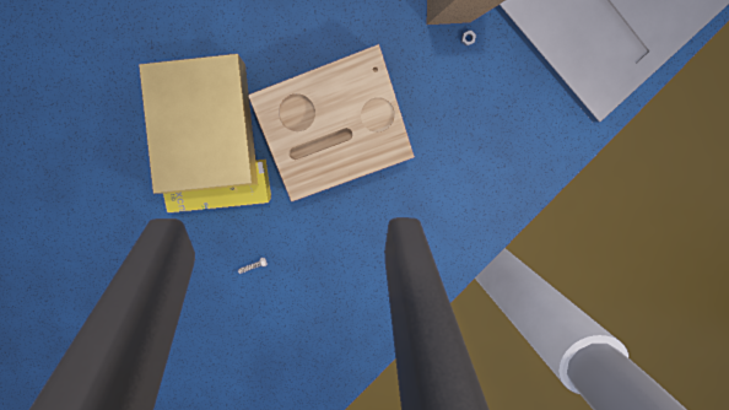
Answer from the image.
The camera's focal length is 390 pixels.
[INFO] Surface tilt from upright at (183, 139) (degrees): 77
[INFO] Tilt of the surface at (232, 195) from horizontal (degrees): 0
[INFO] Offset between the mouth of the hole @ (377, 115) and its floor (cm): 0.4
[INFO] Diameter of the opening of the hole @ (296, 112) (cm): 3.8
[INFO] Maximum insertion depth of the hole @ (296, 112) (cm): 1.0
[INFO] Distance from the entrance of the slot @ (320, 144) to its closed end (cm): 1.4
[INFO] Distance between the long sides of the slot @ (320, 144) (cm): 1.3
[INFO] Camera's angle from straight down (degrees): 15
